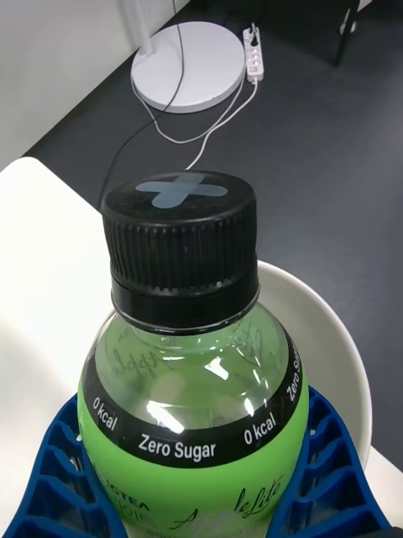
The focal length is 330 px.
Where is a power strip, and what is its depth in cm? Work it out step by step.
Location: (255, 68)
Edge pixels: (245, 53), (261, 52)
Size in the image = sqrt((261 - 245)**2 + (53 - 52)**2) = 16 px
Actual size ~ 7.7 cm
Distance = focal length * actual size / size in the image = 330 * 7.7 / 16 = 158.8 cm
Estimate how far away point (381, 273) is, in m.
1.17
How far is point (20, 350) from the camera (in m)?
0.50
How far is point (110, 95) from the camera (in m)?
1.70
